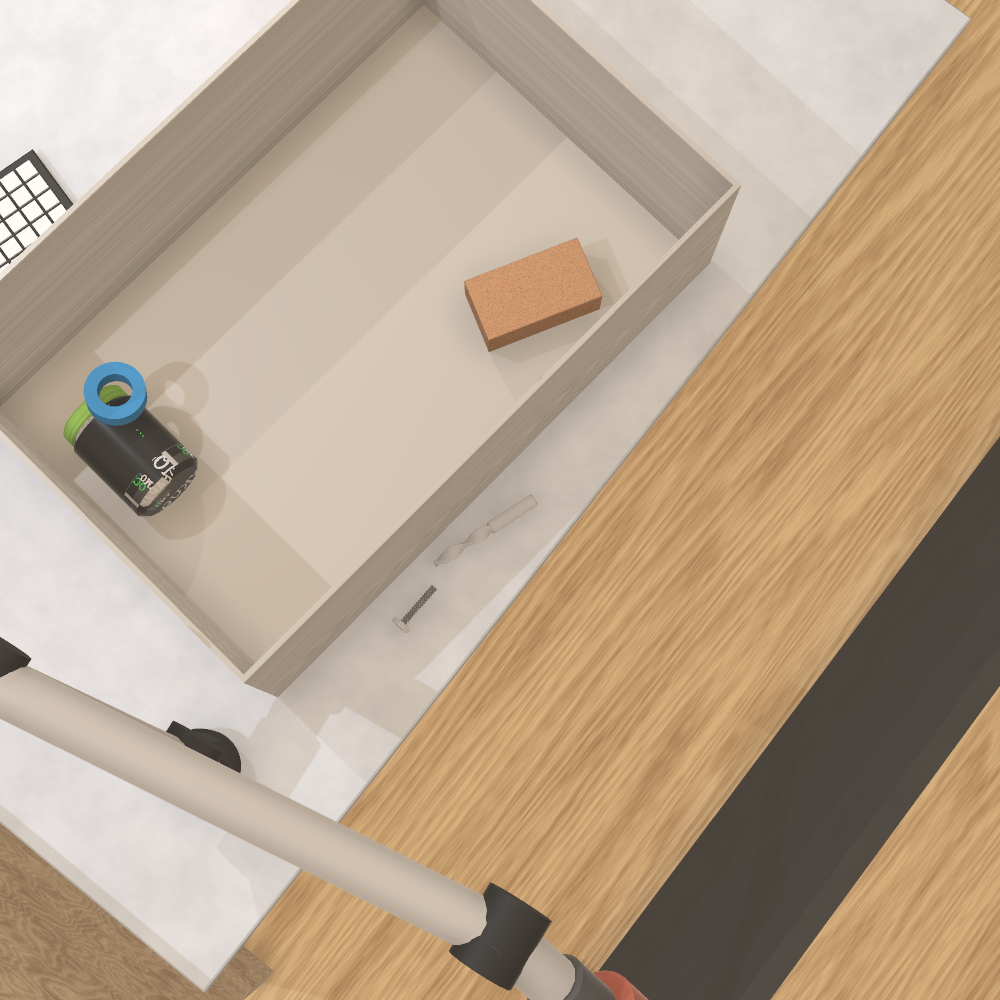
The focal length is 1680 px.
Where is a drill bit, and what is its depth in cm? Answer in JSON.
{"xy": [489, 528], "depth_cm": 161.7}
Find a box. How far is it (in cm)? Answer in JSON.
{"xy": [533, 294], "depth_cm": 161.7}
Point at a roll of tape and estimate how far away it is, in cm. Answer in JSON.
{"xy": [121, 411], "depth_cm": 154.8}
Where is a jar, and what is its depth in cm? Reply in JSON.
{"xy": [132, 455], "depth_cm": 155.8}
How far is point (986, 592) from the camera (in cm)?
164.6
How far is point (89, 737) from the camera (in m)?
1.203
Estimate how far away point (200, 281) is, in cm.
166.6
